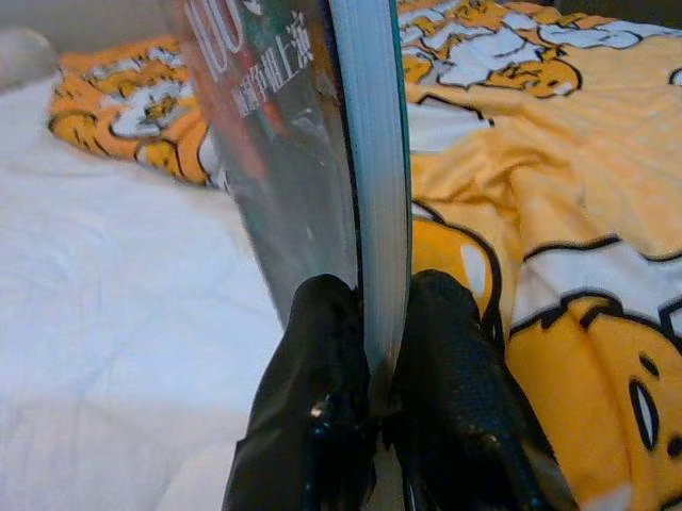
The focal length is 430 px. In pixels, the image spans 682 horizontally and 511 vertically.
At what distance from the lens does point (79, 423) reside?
0.27 metres

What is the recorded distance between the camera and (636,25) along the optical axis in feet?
2.19

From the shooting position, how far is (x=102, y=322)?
1.118ft

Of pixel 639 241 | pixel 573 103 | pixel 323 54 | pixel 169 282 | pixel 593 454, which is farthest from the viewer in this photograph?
pixel 573 103

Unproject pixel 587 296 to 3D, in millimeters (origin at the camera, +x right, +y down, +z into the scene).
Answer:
(140, 26, 243)

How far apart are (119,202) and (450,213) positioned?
0.37 m

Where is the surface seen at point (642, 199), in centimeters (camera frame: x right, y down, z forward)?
(23.0, -3.9, 32.8)

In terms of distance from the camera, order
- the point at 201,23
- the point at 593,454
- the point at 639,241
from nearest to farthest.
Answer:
the point at 201,23
the point at 593,454
the point at 639,241

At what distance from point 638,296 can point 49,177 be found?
657 millimetres

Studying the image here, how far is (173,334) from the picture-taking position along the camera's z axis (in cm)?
31.9

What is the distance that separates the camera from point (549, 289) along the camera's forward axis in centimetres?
25.3

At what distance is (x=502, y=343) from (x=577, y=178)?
5.32 inches

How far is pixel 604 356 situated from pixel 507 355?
0.05 meters

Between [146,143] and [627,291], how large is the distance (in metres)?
0.51

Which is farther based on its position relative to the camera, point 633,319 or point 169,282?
point 169,282

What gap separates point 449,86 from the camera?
57.9 cm

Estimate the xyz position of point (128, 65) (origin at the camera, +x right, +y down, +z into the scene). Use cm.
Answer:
(-45.9, -40.0, 92.8)

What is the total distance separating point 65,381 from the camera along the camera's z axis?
0.984 ft

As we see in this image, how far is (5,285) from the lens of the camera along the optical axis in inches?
15.59

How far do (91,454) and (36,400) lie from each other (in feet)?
0.22

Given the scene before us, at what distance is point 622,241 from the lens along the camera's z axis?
0.864 ft

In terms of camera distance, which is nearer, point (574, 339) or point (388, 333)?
point (388, 333)

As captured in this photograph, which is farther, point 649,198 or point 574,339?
point 649,198
